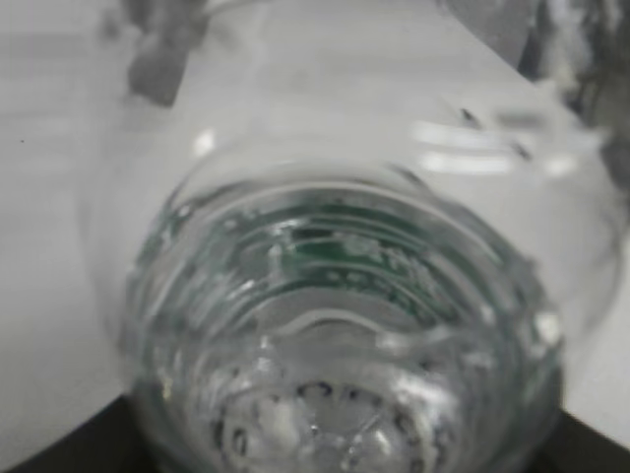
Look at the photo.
**please estimate depth for the point at x=11, y=125
Options: 50.3 cm | 13.9 cm | 26.5 cm | 95.5 cm**
26.5 cm

**The point at x=74, y=335 or the point at x=45, y=129: which one is nearer the camera?
Options: the point at x=45, y=129 | the point at x=74, y=335**
the point at x=74, y=335

**Given the point at x=17, y=410 and the point at x=54, y=306, return the one farther from the camera.
Options: the point at x=54, y=306 | the point at x=17, y=410**
the point at x=54, y=306

**What distance is the point at x=90, y=390 from the camera at?
Options: 194.0 cm | 18.4 cm | 40.4 cm | 88.5 cm**
18.4 cm

**Depth estimate for the point at x=14, y=324, please.
Options: 44.8 cm | 20.1 cm | 30.0 cm**
20.1 cm

